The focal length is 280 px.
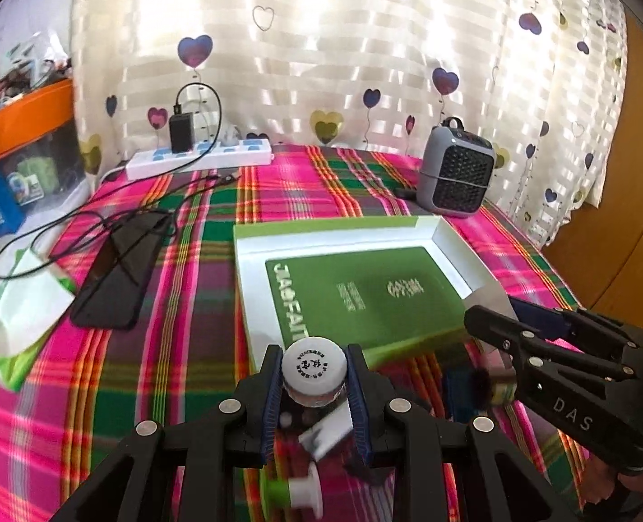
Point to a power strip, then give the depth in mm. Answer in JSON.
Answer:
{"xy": [198, 155], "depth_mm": 400}

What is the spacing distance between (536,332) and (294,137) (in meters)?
0.534

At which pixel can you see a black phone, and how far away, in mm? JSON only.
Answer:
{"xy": [117, 272], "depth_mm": 215}

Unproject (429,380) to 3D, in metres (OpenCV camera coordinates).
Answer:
(0.085, 0.091, 0.190)

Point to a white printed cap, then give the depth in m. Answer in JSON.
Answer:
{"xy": [313, 366], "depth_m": 0.105}

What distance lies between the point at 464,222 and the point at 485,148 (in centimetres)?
12.5

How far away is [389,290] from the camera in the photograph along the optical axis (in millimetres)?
255

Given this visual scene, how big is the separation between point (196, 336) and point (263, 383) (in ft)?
0.431

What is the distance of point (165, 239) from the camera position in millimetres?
270

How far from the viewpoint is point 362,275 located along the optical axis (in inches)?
10.42

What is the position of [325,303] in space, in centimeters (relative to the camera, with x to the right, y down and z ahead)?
(0.3, 3.6, 23.3)

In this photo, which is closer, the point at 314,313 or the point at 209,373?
the point at 209,373

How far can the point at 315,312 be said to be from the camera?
22.5 cm

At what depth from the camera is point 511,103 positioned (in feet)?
1.643

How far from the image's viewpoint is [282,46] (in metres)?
0.383

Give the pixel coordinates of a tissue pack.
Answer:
(18, 308)

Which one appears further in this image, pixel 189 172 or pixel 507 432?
pixel 189 172

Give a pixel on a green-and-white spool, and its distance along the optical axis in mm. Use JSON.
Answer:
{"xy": [293, 493], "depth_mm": 110}

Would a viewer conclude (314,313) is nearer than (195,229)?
Yes

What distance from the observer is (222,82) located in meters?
0.405

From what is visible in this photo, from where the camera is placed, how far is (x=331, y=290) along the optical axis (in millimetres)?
244

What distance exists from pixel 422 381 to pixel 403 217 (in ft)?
0.580
